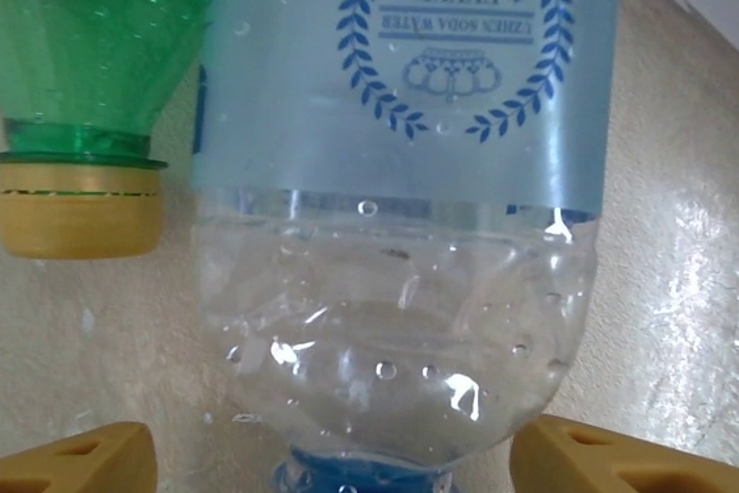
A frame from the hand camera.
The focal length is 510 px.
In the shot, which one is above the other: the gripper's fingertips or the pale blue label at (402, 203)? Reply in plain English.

In the shot, the pale blue label at (402, 203) is above the gripper's fingertips.

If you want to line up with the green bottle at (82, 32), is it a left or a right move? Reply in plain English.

From the hand's current position, the green bottle at (82, 32) is to the left.

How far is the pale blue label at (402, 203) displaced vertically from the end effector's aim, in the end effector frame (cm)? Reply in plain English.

Aligning the fingers with the pale blue label at (402, 203), as seen in the wrist camera, takes a vertical move of 4.9 cm up.

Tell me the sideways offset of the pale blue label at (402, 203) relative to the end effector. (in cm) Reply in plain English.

In the left-right direction, the pale blue label at (402, 203) is displaced from the claw by 0.9 cm to the right.

